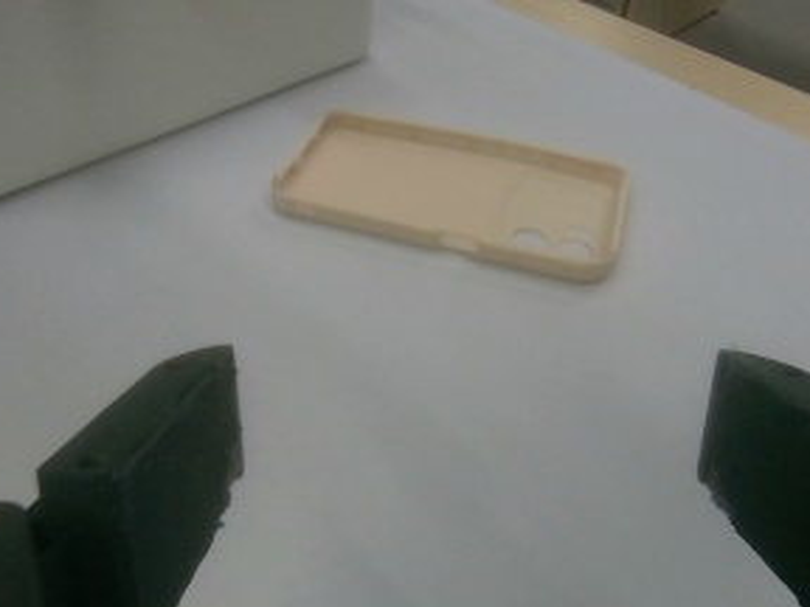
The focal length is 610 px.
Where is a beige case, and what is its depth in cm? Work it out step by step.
Location: (459, 175)
Edges: (292, 159), (623, 229)
Apparent span = sqrt((623 - 292)^2 + (229 - 159)^2) = 338 px
True span: about 16.2 cm
Distance = focal length * true span / apparent span = 610 * 16.2 / 338 = 29.2 cm
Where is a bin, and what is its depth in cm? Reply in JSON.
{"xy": [60, 74], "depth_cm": 27.0}
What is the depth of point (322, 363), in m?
0.233
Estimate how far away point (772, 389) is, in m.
0.082
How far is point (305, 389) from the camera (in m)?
0.226
